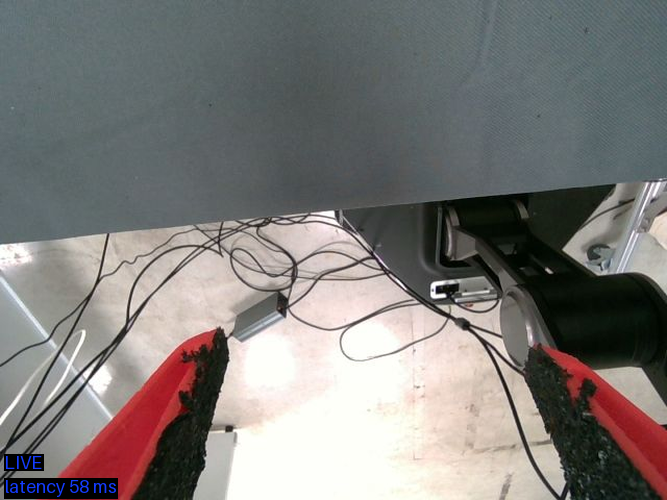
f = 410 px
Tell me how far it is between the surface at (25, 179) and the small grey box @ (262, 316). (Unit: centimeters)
around 126.1 centimetres

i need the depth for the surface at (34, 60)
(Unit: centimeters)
around 17.1 centimetres

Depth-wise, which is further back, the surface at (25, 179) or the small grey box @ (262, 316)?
the small grey box @ (262, 316)

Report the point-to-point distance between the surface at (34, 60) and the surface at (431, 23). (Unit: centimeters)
around 17.0 centimetres

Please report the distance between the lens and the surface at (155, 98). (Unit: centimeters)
around 18.3 centimetres

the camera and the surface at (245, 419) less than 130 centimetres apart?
no

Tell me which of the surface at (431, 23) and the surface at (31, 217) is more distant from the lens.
the surface at (31, 217)

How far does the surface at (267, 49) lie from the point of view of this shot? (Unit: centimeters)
around 17.4 centimetres

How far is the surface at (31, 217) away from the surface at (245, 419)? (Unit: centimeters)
around 192.7 centimetres

